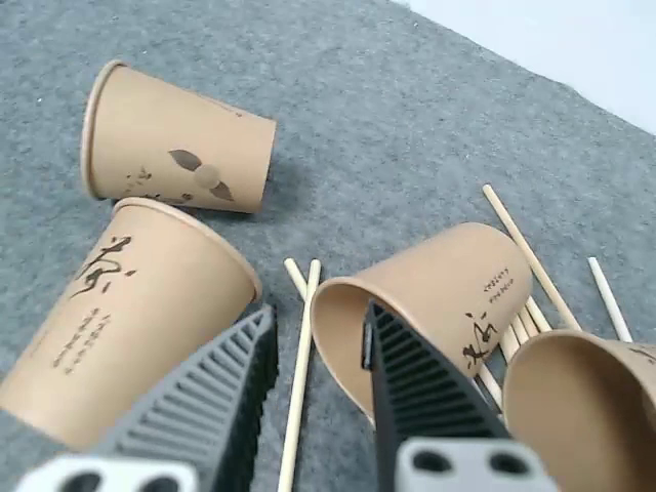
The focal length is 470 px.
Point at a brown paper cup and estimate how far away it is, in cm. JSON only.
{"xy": [162, 142], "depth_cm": 20.4}
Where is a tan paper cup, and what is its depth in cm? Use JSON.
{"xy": [162, 284], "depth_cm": 15.4}
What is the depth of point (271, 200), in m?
0.26
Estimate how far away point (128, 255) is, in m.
0.16
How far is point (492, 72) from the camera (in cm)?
37.8
